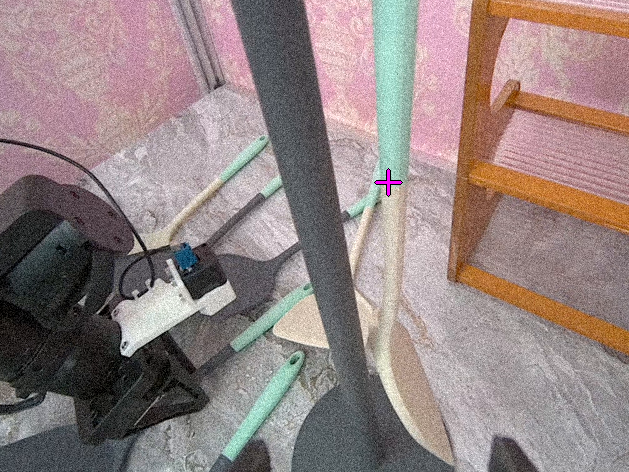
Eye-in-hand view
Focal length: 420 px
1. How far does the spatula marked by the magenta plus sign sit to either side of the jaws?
The lateral shift required before the jaws line up with the spatula marked by the magenta plus sign is 0.3 centimetres to the right.
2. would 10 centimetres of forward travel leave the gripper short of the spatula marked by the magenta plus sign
Nope.
